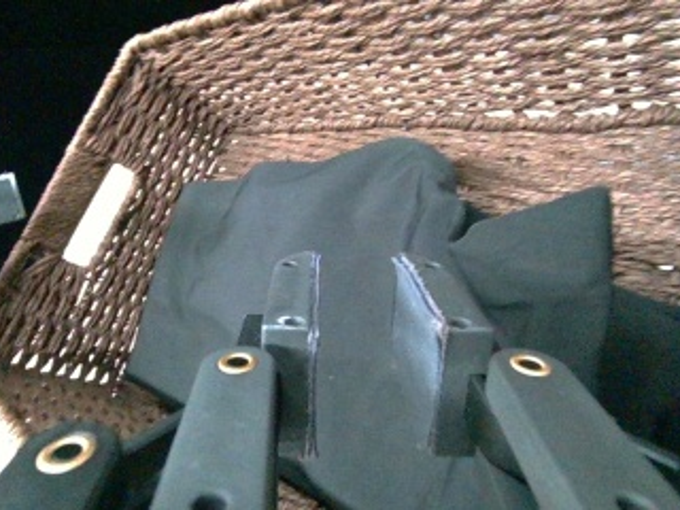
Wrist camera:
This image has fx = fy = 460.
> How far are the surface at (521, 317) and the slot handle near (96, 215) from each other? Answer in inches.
About 12.5 inches
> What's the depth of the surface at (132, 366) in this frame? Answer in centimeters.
About 30.2 centimeters
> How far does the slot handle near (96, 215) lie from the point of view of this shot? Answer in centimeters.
About 34.2 centimeters
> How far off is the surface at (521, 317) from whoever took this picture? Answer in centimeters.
About 13.6 centimeters
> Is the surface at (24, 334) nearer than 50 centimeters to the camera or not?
Yep
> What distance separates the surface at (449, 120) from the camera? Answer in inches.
About 11.6 inches
